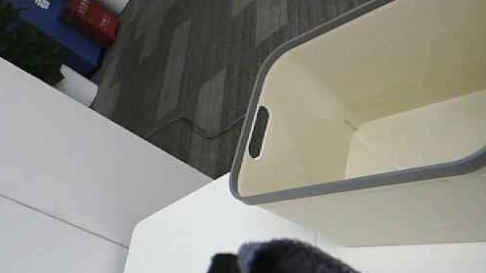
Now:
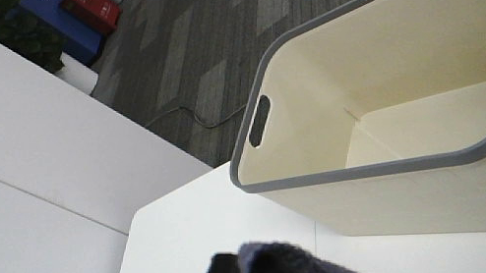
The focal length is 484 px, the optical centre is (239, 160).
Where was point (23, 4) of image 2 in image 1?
[22, 16]
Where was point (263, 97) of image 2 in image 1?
[261, 108]
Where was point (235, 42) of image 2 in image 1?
[234, 52]
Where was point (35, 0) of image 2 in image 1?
[35, 12]
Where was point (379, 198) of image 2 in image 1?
[379, 209]
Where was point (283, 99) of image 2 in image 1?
[282, 110]
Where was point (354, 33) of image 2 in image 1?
[352, 44]
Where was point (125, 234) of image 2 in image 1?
[125, 247]
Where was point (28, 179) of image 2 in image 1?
[27, 192]
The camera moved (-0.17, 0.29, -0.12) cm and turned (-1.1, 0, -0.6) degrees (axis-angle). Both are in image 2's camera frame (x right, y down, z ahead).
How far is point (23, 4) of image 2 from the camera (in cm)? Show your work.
Match in image 1: (22, 16)
Lens distortion: small
With the camera's turn undone = (22, 16) rotated by (1.1, 0, 0.6) degrees = (22, 4)
Disparity in x = 22 − 23 = -1 px, too small to triangulate
Depth ≈ 497.4 cm
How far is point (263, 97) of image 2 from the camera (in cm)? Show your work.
Match in image 1: (261, 108)
Lens distortion: small
With the camera's turn undone = (261, 108) rotated by (1.1, 0, 0.6) degrees = (262, 99)
Disparity in y = 99 − 97 = 2 px, too small to triangulate
Depth ≈ 72.0 cm
